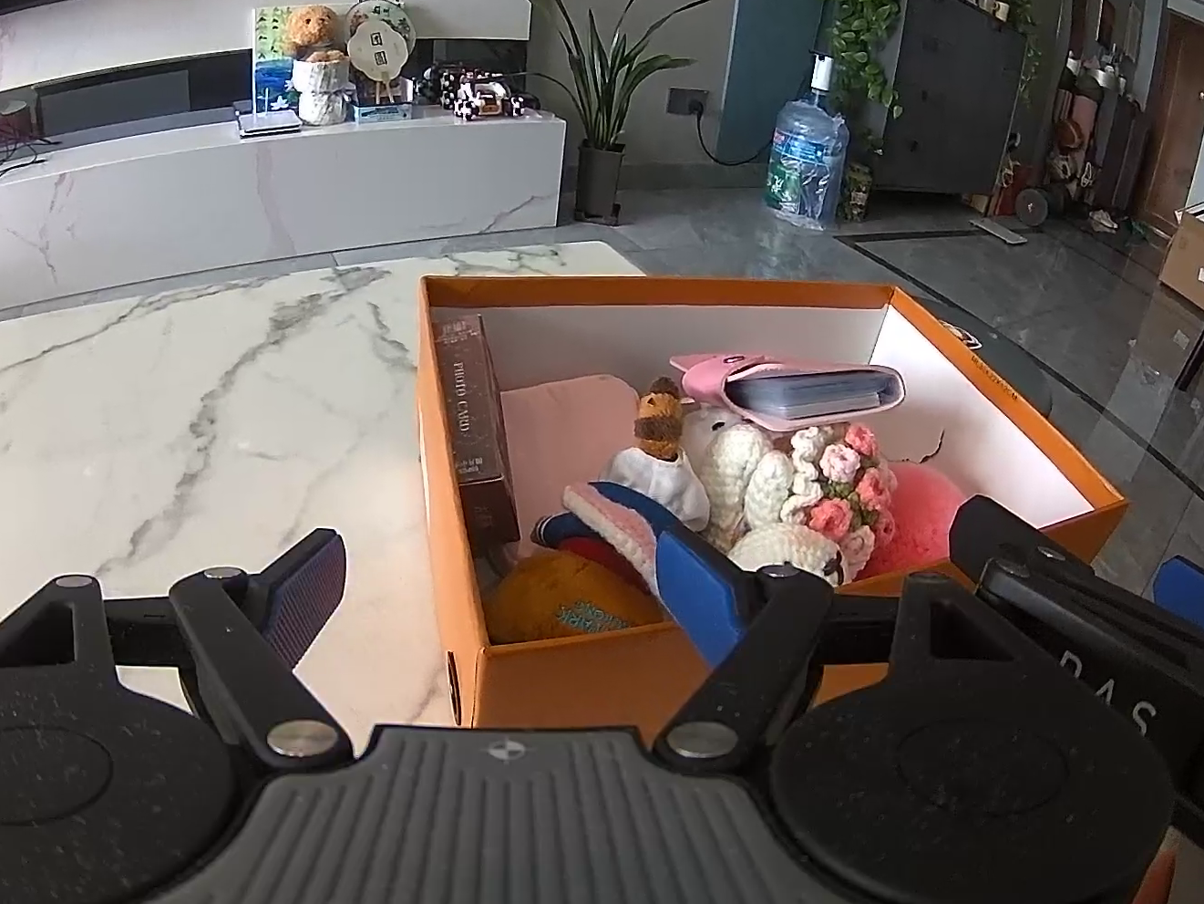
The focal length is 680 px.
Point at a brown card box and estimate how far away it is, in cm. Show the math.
Position in the image: (475, 418)
Endpoints: (457, 315), (496, 548)
Size in the image = sqrt((496 - 457)**2 + (548 - 315)**2) = 236 px
Physical size ~ 10.2 cm
Depth = focal length * physical size / size in the image = 680 * 10.2 / 236 = 29.4 cm
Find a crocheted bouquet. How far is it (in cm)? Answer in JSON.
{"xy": [848, 482], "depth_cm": 23.5}
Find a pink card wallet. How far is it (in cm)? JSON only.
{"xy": [803, 390], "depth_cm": 25.0}
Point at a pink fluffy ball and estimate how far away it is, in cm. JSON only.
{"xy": [917, 518], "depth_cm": 25.2}
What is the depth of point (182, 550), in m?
0.31
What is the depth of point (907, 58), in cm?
193.3
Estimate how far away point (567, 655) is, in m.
0.16
